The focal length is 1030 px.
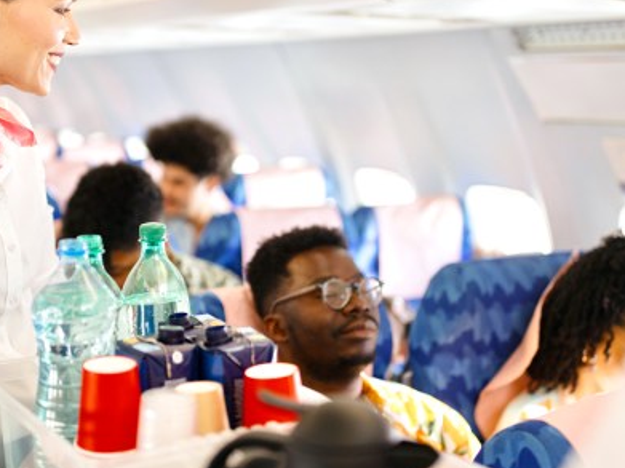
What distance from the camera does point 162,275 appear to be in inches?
65.2

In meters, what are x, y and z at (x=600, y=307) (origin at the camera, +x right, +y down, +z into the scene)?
(0.76, 0.19, 2.78)

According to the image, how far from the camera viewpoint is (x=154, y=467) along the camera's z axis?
1113mm

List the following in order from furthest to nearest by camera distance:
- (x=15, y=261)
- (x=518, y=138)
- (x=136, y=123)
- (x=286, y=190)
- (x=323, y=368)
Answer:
1. (x=136, y=123)
2. (x=286, y=190)
3. (x=518, y=138)
4. (x=323, y=368)
5. (x=15, y=261)

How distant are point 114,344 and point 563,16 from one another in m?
2.46

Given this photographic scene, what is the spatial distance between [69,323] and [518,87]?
11.4 ft

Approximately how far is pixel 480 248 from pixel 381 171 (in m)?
1.12

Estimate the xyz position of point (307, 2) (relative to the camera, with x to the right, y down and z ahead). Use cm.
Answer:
(-2, -73, 324)

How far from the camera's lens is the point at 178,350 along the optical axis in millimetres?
1290

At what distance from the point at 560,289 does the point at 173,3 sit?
185 cm

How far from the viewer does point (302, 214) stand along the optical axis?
425cm

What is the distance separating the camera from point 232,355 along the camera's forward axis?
130 centimetres

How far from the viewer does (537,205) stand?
491 centimetres

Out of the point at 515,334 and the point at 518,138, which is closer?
the point at 515,334

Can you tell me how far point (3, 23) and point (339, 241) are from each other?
1309 mm

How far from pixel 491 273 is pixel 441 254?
195cm

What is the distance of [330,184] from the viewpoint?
6370 millimetres

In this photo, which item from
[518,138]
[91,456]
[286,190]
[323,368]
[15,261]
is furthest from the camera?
[286,190]

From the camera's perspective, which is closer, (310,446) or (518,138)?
(310,446)

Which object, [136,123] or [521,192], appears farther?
[136,123]

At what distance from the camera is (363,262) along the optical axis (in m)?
4.58

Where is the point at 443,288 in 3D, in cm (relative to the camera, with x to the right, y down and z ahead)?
(37, 15, 292)

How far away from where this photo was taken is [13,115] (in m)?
1.73
